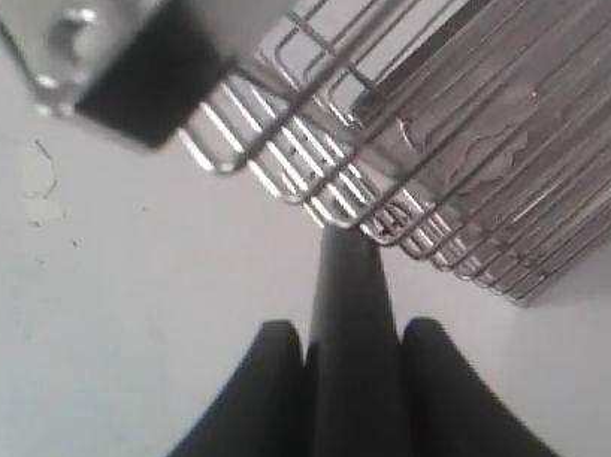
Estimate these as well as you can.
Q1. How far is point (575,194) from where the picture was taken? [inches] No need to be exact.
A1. 11 in

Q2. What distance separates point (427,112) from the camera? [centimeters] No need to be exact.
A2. 32 cm

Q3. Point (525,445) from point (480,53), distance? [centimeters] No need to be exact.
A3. 26 cm

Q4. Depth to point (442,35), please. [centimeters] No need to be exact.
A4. 33 cm

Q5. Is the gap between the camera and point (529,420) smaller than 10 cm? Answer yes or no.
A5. no

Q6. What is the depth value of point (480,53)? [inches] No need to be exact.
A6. 12 in

